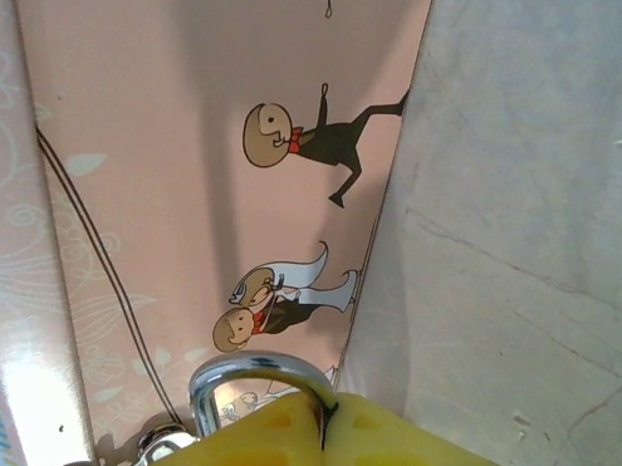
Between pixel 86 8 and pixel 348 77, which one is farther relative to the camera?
pixel 348 77

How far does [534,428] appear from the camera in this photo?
0.300 ft

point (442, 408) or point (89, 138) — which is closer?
point (89, 138)

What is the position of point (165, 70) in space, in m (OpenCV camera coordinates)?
(-0.022, -0.024, 0.074)

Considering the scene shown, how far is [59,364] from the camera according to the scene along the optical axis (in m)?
0.092

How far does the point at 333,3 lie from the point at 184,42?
0.089 ft

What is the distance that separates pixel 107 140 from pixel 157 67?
1.3 centimetres

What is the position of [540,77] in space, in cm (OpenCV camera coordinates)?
(3.7, -2.5, 7.8)

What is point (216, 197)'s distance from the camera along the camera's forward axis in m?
0.092

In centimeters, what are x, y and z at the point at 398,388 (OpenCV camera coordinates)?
(2.3, 4.0, 12.7)

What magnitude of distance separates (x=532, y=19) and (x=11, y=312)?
97 mm

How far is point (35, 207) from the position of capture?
75mm

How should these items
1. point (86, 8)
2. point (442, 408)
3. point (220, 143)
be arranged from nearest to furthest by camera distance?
1. point (86, 8)
2. point (220, 143)
3. point (442, 408)

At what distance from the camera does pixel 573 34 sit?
73 mm

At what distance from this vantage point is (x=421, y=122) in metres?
0.103

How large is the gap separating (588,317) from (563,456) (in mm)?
28

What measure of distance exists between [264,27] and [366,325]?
0.276 ft

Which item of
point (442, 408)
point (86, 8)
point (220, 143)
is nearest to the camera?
point (86, 8)

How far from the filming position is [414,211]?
0.110 meters

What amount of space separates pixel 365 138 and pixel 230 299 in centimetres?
4.5

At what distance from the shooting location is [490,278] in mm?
94

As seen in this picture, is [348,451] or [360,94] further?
[360,94]

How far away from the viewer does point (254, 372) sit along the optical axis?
0.086m
